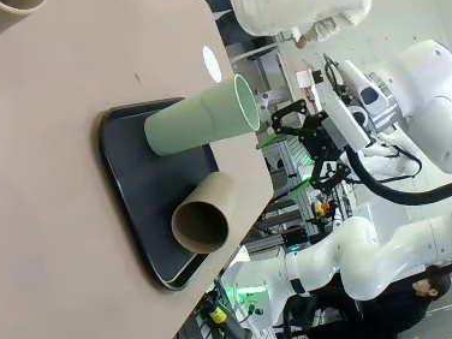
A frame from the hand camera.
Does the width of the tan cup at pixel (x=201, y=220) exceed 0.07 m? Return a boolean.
true
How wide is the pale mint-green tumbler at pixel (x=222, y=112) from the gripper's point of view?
about 0.073 m
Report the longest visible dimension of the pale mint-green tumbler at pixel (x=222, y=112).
about 0.171 m
